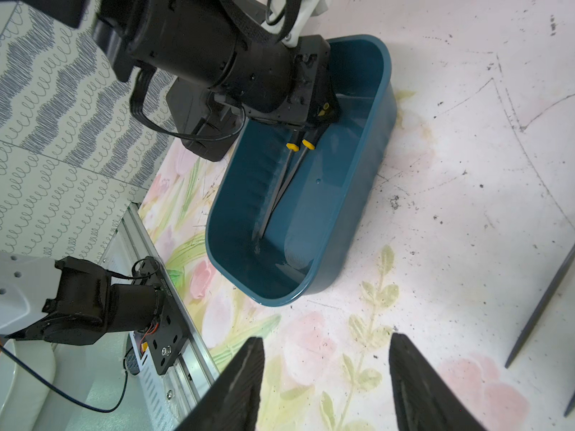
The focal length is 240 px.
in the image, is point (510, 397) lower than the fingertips yes
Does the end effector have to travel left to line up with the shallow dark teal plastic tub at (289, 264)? yes
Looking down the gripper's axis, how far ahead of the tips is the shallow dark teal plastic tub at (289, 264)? 16.1 centimeters
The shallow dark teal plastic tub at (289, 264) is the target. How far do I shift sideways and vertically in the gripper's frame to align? left by 4.1 centimeters, down by 8.7 centimeters
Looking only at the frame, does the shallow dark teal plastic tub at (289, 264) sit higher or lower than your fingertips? higher
